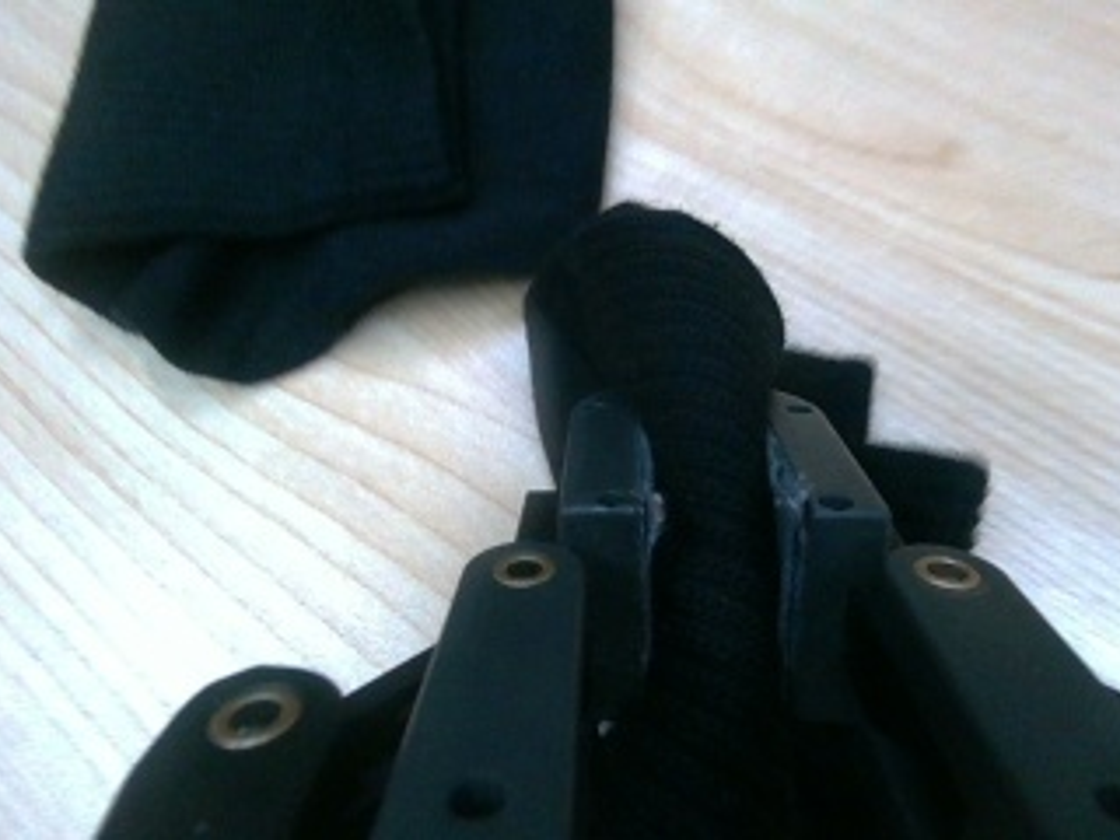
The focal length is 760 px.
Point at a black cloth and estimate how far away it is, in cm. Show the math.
Position in the image: (320, 152)
Opposite edges: (40, 190), (600, 190)
Size in the image = 600 - 40 = 560 px
Real size: about 9.7 cm
Distance = focal length * real size / size in the image = 760 * 9.7 / 560 = 13.2 cm
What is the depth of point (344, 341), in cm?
13.8
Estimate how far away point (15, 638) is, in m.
0.119
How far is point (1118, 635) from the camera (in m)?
0.110
